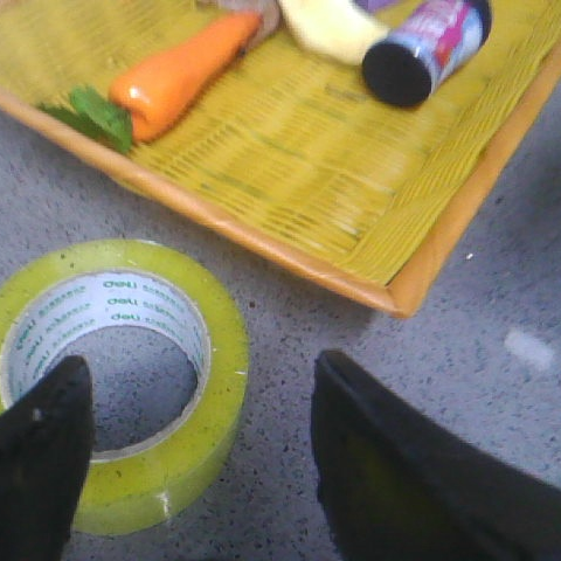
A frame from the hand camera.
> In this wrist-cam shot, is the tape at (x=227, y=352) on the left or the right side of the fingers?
Right, as far as I can tell.
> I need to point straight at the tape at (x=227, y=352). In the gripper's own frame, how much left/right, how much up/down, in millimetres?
Move 13 millimetres right and 41 millimetres down.
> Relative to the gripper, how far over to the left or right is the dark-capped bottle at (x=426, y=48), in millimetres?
Maybe 137 millimetres right.
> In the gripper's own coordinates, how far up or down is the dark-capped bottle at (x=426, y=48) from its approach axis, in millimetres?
The gripper should go 67 millimetres up.
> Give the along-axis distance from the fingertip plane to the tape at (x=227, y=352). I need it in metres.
0.099 metres ahead.
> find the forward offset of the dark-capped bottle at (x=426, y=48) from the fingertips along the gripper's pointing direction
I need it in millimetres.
Roughly 260 millimetres ahead of the tips.
